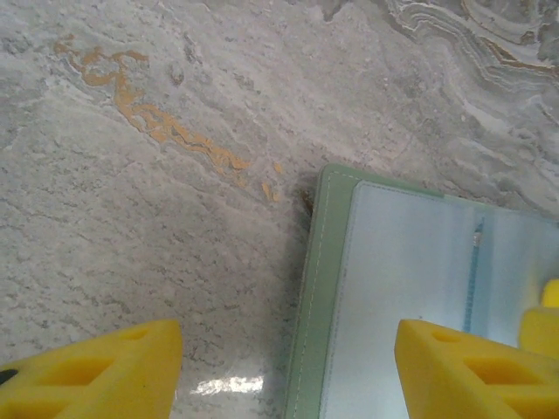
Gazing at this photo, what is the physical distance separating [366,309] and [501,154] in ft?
0.32

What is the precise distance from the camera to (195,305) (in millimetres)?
118

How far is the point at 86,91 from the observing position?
0.359 feet

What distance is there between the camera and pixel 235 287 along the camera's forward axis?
121 mm

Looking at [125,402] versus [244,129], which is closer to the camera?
[125,402]

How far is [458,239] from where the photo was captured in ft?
0.47

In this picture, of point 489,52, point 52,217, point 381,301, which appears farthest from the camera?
point 489,52

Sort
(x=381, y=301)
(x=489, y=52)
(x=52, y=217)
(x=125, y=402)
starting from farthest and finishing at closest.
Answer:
(x=489, y=52) → (x=381, y=301) → (x=52, y=217) → (x=125, y=402)

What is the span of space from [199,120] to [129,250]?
0.164 ft

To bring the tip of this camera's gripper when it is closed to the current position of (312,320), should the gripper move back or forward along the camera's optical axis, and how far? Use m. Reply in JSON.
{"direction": "forward", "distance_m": 0.028}

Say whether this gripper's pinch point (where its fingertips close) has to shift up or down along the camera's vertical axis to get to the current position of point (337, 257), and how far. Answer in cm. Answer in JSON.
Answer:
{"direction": "up", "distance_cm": 1.8}

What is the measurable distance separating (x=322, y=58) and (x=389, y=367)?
0.409ft

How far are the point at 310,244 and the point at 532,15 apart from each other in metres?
0.16

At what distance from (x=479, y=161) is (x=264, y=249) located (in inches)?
4.13

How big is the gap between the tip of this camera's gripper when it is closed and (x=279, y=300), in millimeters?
33

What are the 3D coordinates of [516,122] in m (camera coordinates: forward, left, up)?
(0.159, -0.109, 0.041)

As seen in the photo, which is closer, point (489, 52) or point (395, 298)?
point (395, 298)

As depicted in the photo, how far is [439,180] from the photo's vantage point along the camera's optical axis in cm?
14.6

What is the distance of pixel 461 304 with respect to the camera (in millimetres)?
145

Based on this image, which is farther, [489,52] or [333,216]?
[489,52]

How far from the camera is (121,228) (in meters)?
0.11

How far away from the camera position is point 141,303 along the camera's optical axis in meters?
0.11

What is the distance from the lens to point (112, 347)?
73 mm

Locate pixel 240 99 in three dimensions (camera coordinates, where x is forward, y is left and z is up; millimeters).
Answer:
(123, 16, 40)

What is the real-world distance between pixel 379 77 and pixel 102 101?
104mm

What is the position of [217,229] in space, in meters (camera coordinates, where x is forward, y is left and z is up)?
(0.120, 0.023, -0.007)

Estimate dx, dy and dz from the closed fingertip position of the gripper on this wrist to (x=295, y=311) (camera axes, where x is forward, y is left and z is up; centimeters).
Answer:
(3.5, -0.3, -0.3)
